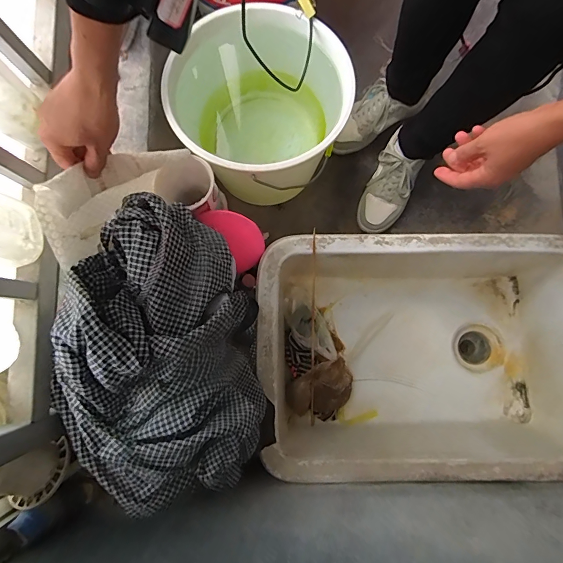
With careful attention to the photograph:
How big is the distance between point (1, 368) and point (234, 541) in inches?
19.62

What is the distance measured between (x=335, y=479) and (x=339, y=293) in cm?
34.1

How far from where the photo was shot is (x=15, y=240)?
35.6 cm

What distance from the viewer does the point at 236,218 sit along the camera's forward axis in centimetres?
57.1

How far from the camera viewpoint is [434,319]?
78.1 centimetres

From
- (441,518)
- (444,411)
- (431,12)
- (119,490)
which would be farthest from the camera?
(444,411)

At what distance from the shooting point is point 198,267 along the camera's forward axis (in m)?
0.431

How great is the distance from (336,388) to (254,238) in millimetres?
323

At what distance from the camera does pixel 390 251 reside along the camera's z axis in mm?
625

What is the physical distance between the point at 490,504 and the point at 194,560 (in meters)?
0.402

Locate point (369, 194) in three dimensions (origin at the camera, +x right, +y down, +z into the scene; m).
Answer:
(0.193, -0.192, 0.802)

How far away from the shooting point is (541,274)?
2.309 feet

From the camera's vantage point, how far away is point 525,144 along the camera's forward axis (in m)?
0.365

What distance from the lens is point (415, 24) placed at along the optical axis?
590mm

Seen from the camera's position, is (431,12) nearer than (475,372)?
Yes

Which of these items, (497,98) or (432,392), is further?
(432,392)

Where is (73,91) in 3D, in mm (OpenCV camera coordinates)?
(-185, -168, 322)

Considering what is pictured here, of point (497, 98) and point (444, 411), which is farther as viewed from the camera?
point (444, 411)

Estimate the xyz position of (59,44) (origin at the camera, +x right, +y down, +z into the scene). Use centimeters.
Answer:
(-27.6, -29.5, 45.1)

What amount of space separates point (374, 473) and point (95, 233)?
0.541 metres

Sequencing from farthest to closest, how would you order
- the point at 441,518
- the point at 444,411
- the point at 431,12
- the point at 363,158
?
the point at 363,158, the point at 444,411, the point at 431,12, the point at 441,518

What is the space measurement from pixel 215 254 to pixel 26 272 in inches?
8.26

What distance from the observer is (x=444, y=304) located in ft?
2.588
